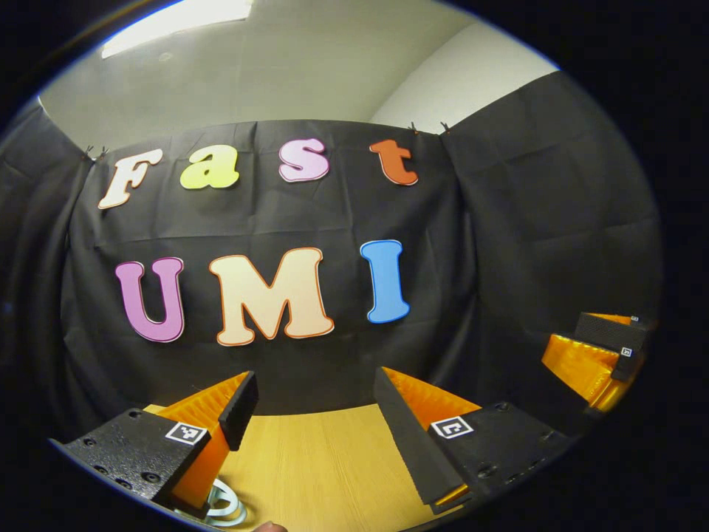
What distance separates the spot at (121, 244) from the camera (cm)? About 51.2 cm.
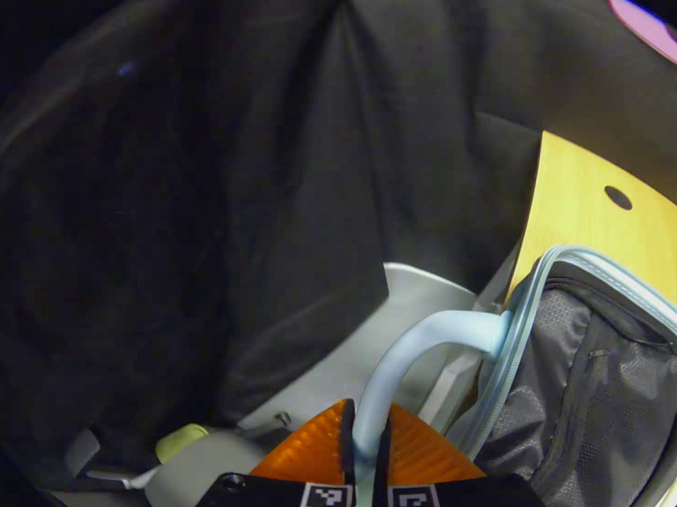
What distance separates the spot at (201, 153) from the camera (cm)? About 35.5 cm.
